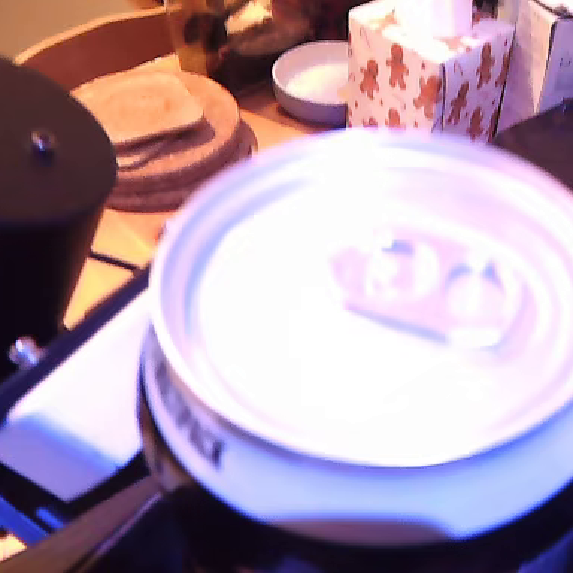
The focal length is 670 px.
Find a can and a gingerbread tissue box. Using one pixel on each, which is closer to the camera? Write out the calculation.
Can: pixel (384, 375), depth ~ 7.5 cm
Gingerbread tissue box: pixel (414, 79), depth ~ 58.0 cm
Depths: 7.5 < 58.0
Answer: can
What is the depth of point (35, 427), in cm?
13.0
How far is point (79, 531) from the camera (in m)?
0.10
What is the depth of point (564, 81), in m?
0.58
